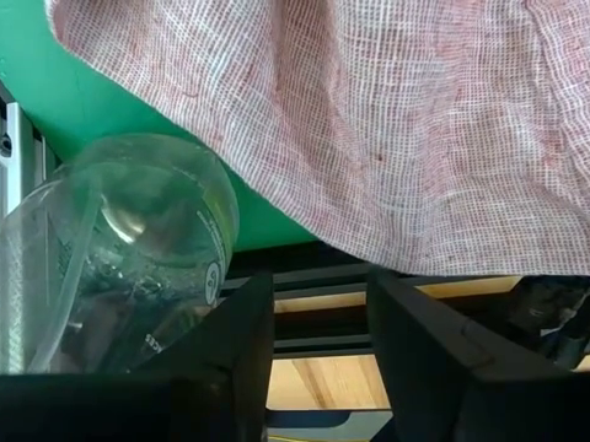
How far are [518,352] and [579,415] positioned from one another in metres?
0.023

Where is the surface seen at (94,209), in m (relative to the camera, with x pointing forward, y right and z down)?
(0.153, -0.078, -0.005)

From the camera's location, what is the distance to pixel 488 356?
63 mm

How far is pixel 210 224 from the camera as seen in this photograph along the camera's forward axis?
6.29 inches

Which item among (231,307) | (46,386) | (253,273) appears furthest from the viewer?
(253,273)

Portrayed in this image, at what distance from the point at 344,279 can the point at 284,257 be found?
0.032m

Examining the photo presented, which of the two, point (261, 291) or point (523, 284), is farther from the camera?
point (523, 284)

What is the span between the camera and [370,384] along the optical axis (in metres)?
0.282

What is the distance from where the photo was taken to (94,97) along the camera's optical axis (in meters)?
0.162

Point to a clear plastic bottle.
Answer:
(80,270)

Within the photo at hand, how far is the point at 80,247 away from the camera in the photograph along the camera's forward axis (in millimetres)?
146

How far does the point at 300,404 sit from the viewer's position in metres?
0.313

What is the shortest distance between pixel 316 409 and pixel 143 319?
22.0cm

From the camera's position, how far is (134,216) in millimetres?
154

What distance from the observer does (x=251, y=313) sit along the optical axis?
77 mm

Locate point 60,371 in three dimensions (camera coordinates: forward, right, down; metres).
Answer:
(0.123, -0.073, 0.047)

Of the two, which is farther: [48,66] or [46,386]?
[48,66]

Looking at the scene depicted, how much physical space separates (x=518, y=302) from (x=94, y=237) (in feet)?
0.522
